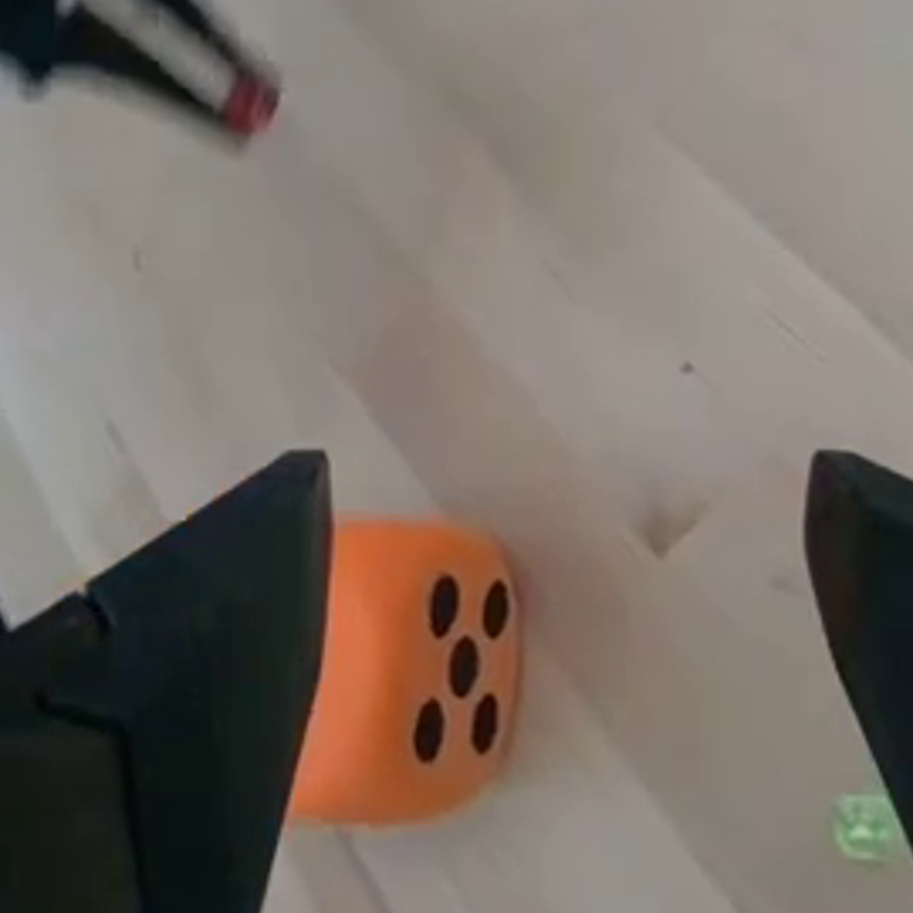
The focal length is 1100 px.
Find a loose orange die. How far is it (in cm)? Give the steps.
Position in the image: (407, 674)
Edge pixels: (393, 825), (442, 517)
Size in the image = √((442 - 393)² + (825 - 517)²) = 312 px
True size ≈ 8.1 cm
Distance from the camera = focal length · true size / size in the image = 1100 · 8.1 / 312 = 28.6 cm
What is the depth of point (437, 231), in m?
0.398
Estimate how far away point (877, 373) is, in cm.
31.6
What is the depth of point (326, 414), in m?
0.402
